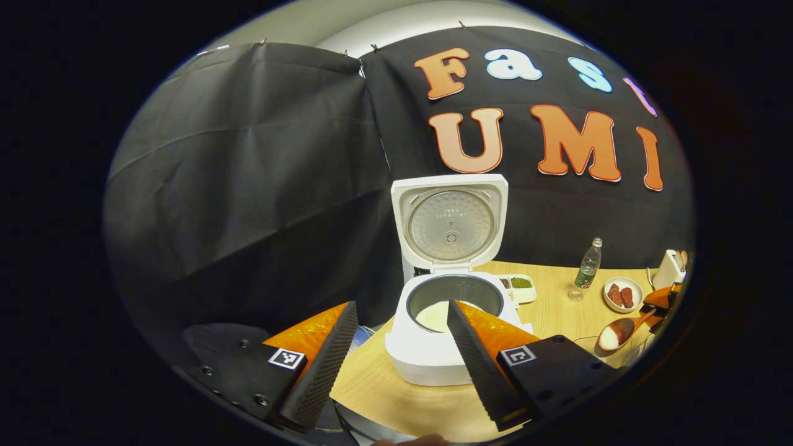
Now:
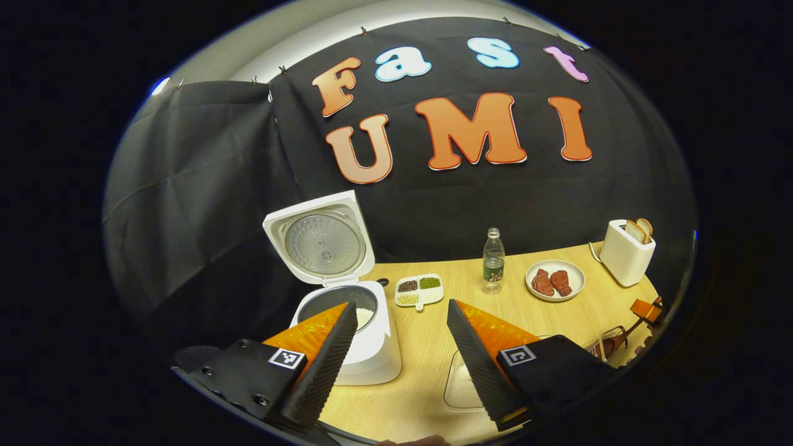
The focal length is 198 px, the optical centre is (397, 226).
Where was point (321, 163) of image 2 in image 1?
[416, 147]
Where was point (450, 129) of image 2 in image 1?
[561, 136]
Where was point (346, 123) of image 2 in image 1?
[455, 109]
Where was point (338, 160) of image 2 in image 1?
[440, 145]
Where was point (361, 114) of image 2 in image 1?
[472, 104]
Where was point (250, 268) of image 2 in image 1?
[326, 241]
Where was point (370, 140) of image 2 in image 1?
[481, 131]
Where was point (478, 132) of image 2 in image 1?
[585, 145]
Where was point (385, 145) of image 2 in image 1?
[497, 139]
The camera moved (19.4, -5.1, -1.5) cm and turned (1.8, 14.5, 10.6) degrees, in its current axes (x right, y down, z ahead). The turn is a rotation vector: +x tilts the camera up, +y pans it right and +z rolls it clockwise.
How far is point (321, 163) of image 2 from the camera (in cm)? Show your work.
In image 1: (416, 147)
Lens distortion: too large to triangulate
Depth ≈ 90.6 cm
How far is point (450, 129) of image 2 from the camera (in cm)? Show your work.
In image 1: (561, 136)
Lens distortion: too large to triangulate
Depth ≈ 60.9 cm
